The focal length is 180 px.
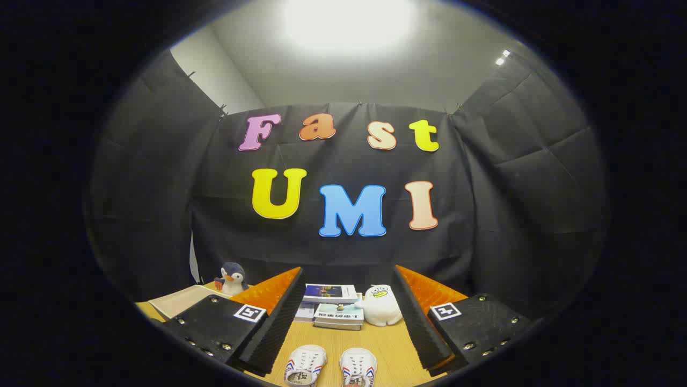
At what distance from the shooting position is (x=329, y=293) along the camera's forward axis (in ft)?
2.035

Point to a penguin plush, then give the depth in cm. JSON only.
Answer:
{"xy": [232, 278], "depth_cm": 51.9}

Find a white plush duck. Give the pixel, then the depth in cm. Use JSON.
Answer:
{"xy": [380, 305], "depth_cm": 48.4}

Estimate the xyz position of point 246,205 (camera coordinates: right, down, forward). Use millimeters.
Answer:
(-629, 37, 951)

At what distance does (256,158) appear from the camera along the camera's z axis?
1.027 metres

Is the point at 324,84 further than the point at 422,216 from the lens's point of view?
Yes

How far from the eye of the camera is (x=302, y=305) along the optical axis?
1.948 ft

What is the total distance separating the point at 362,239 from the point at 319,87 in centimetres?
279.4

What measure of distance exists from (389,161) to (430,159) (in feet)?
0.880

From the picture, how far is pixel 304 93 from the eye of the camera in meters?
2.442

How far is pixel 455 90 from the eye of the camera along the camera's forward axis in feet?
6.104

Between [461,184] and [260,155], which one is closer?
[461,184]

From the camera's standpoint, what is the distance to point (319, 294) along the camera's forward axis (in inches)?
23.60

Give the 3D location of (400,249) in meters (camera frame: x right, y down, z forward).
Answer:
(0.279, 0.304, 0.887)

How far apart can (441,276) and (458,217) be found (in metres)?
0.393

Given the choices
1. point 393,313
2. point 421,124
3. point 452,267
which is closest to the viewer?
point 393,313

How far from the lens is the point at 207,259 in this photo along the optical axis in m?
0.854

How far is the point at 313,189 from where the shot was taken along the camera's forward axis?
38.59 inches

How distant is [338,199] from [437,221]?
0.573 metres
